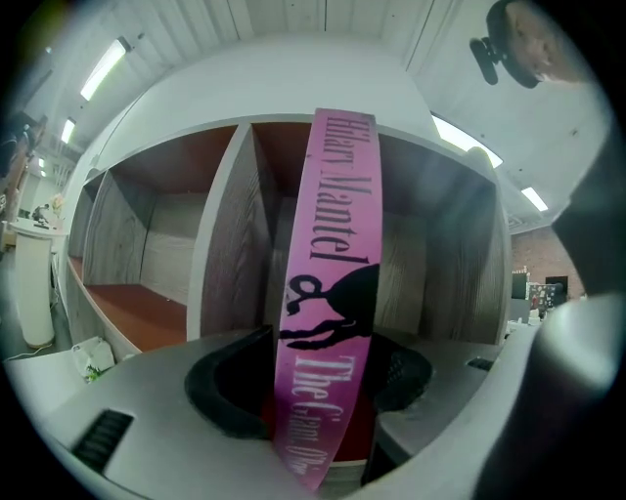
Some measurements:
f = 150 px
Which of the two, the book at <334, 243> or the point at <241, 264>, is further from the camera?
the point at <241, 264>
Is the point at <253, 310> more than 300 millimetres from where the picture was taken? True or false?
false
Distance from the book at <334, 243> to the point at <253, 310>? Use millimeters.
roughly 149 millimetres
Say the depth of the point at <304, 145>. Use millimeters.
roughly 113 millimetres
